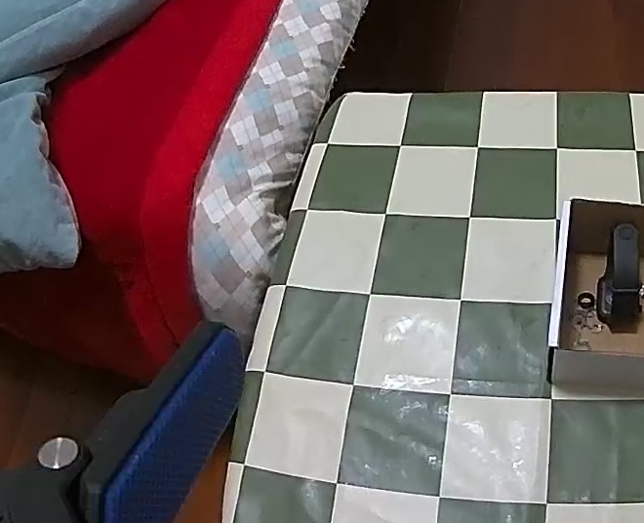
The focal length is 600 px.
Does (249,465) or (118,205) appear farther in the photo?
(118,205)

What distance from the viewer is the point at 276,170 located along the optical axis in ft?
2.039

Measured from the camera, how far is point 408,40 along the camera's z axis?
130.3cm

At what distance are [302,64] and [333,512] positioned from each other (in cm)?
48.8

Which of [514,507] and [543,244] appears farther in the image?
[543,244]

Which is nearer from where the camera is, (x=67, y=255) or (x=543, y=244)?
(x=543, y=244)

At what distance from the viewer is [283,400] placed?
475 mm

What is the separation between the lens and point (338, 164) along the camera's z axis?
1.906ft

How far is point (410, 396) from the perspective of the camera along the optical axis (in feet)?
1.468

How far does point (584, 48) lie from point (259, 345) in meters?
1.041

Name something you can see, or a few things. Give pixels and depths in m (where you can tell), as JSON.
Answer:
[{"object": "dark smartwatch", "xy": [622, 274], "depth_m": 0.391}, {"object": "shallow white cardboard box", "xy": [569, 259]}, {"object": "green-and-white checkered table", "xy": [442, 475], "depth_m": 0.410}]

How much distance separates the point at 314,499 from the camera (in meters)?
0.428

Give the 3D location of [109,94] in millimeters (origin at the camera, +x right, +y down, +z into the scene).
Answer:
(-253, -177, 645)

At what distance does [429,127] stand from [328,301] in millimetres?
204

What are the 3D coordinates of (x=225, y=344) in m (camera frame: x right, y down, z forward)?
(-0.020, 0.017, 0.118)

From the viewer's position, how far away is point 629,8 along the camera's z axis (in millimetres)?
1185

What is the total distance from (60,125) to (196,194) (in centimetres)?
21.2

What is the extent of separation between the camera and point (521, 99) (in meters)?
0.560
